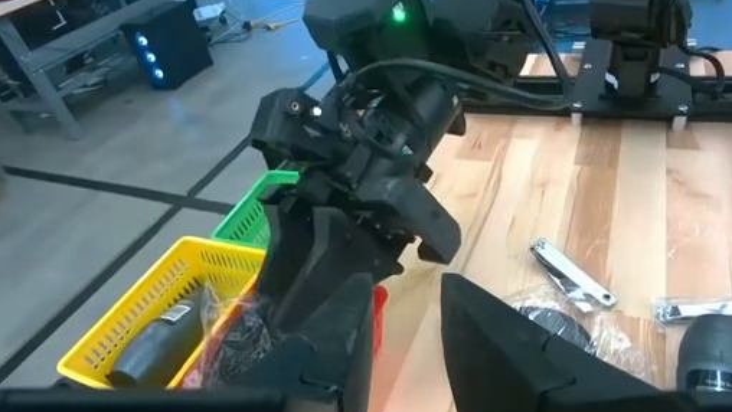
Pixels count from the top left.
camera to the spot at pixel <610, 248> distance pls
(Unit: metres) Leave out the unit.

0.406

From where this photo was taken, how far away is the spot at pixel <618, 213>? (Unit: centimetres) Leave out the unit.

43.5

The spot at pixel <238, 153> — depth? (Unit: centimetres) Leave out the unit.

253.8

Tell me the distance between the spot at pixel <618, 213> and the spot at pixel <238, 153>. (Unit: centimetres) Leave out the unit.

231.7

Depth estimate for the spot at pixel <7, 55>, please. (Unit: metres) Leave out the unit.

3.112

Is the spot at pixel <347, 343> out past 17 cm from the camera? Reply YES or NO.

NO.

